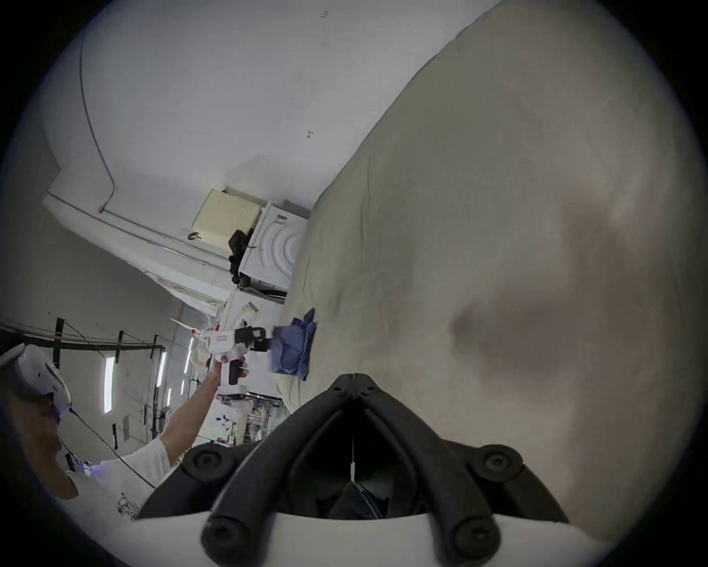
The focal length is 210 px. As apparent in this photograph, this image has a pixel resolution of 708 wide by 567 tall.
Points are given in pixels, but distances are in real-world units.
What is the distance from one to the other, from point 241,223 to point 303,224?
46.4 cm

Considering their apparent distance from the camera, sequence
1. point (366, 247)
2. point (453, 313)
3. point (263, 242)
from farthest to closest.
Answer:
1. point (263, 242)
2. point (366, 247)
3. point (453, 313)

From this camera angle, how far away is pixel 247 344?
51.0 centimetres

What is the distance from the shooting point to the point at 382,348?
0.24m

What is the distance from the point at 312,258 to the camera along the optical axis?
0.79 meters

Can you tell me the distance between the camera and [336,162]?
1091mm

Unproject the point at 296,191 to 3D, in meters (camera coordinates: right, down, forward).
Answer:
(-0.410, -0.660, 1.369)

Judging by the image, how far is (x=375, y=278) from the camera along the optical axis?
30.4 centimetres

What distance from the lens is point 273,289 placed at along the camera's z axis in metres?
1.27

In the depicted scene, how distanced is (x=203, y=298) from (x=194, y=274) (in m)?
1.06

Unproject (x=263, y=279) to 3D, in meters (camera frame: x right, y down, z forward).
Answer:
(-0.543, -0.024, 1.186)

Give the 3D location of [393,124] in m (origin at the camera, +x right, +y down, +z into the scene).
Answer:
(0.115, -0.462, 0.490)

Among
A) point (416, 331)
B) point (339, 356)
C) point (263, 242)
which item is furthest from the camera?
point (263, 242)

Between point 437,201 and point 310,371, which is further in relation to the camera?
point 310,371

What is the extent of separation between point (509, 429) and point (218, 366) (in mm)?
684

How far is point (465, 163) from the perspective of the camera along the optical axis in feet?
0.64

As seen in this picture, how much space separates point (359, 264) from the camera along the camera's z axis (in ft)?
1.23

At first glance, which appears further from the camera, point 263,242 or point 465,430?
point 263,242

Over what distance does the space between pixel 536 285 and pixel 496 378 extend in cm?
6.8

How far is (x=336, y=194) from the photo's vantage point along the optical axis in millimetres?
841

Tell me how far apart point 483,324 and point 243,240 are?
1.41 metres

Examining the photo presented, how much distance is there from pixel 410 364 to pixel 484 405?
87 mm

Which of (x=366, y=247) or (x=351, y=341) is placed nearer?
(x=351, y=341)
